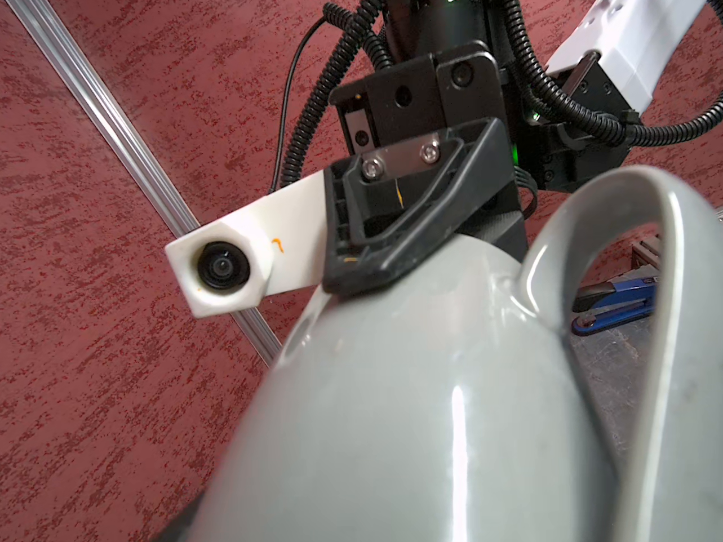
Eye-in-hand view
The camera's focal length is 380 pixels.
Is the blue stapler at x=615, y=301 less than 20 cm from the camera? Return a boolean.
False
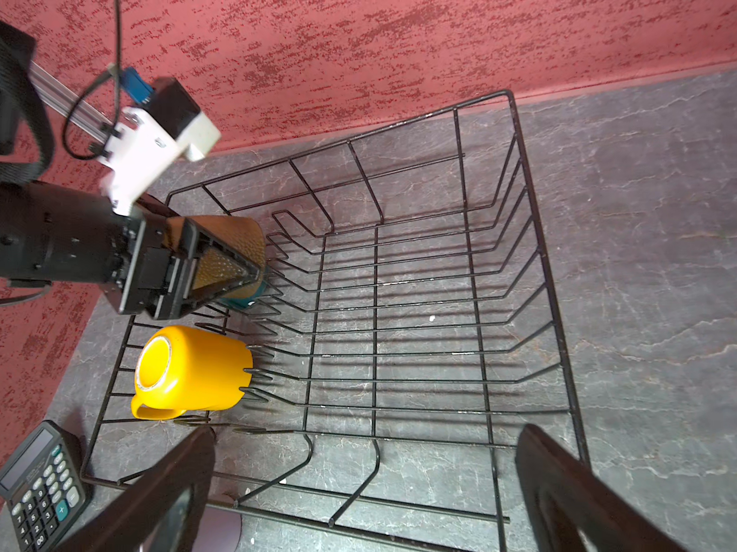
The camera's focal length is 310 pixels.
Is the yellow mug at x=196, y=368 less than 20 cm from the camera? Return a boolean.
False
